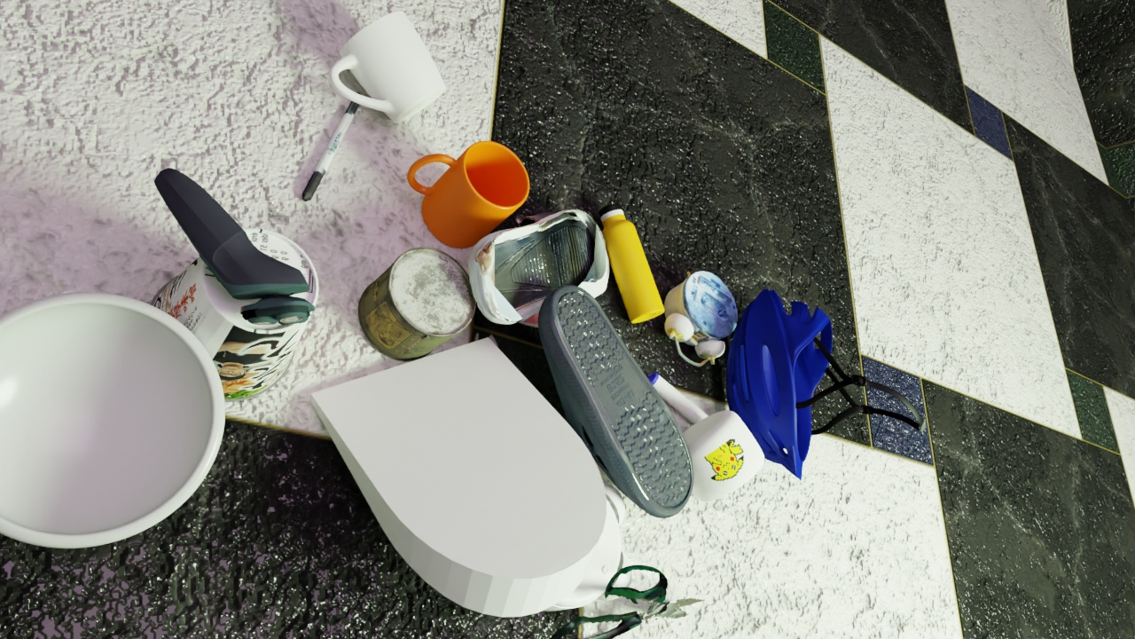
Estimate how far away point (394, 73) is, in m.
0.81
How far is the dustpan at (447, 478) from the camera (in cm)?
72.4
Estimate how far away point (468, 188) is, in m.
0.80
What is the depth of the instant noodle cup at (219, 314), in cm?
65.6
